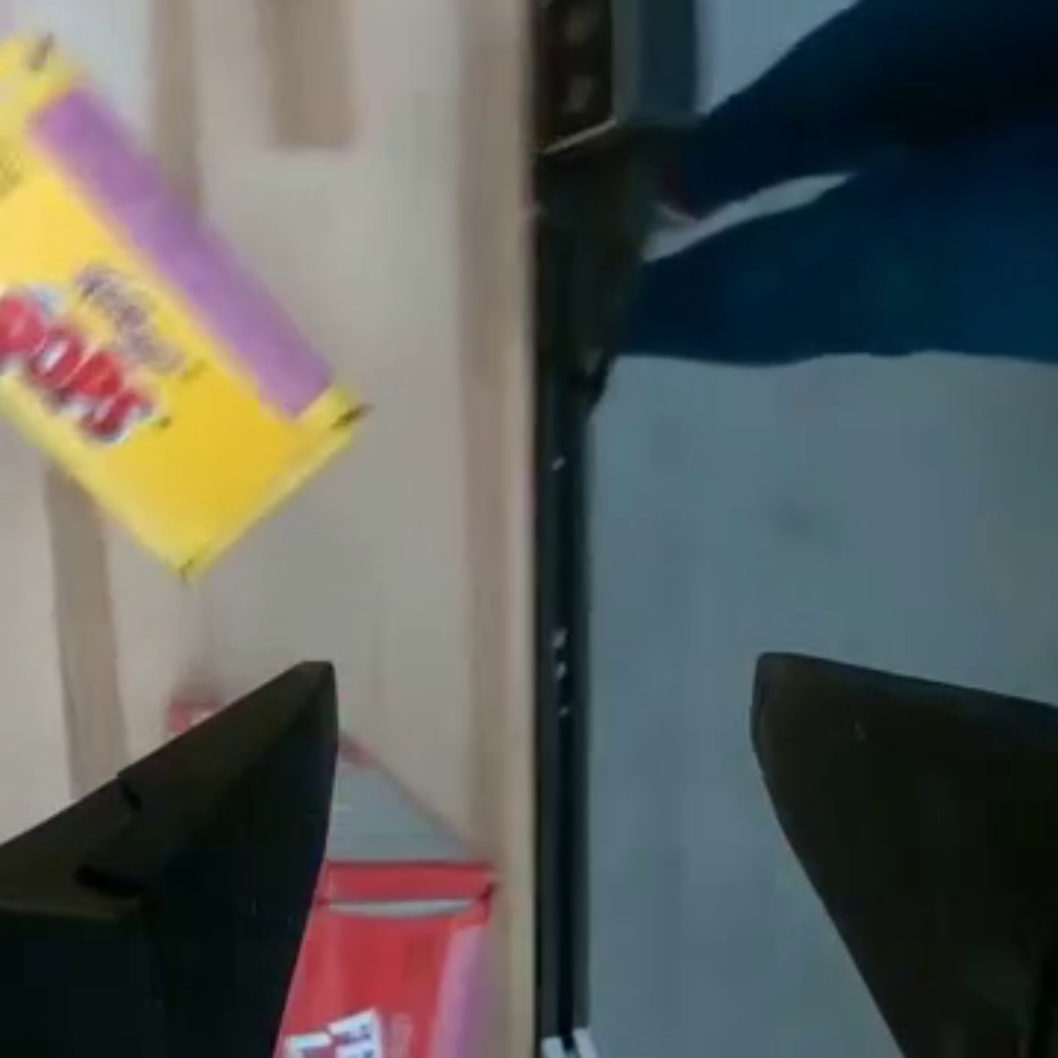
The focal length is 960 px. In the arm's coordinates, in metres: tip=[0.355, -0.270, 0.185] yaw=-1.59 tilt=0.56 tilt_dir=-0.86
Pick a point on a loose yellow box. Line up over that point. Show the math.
Loose yellow box: pixel (89, 301)
Where the gripper would land: (227, 615)
Error right in the picture ≈ -0.046 m
Error up in the picture ≈ 0.052 m
Picture right, in the arm's axes = (cos(yaw), sin(yaw)) = (cos(-1.59), sin(-1.59)) = (-0.019, -1.000)
Picture up, in the arm's axes = (-sin(yaw), cos(yaw)) = (1.000, -0.019)
Move = error right × picture right + error up × picture up = -0.046 × (-0.019, -1.000) + 0.052 × (1.000, -0.019) = (0.053, 0.045) m
New position = tip + move = (0.355, -0.270) + (0.053, 0.045) = (0.408, -0.225) m
Distance to move = √(0.053² + 0.045²) = 0.070 m
Already lined up (within 0.02 m)? 0.070 ≥ 0.02, so no
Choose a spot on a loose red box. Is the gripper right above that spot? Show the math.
Loose red box: pixel (377, 947)
Where the gripper would land: (227, 615)
Error right in the picture ≈ 0.003 m
Error up in the picture ≈ -0.052 m
Picture right, in the arm's axes = (cos(yaw), sin(yaw)) = (cos(-1.59), sin(-1.59)) = (-0.019, -1.000)
Picture up, in the arm's axes = (-sin(yaw), cos(yaw)) = (1.000, -0.019)
Move = error right × picture right + error up × picture up = 0.003 × (-0.019, -1.000) + (-0.052) × (1.000, -0.019) = (-0.052, -0.002) m
New position = tip + move = (0.355, -0.270) + (-0.052, -0.002) = (0.303, -0.272) m
Distance to move = √((-0.052)² + (-0.002)²) = 0.052 m
Lined up (within 0.02 m)? 0.052 ≥ 0.02, so no
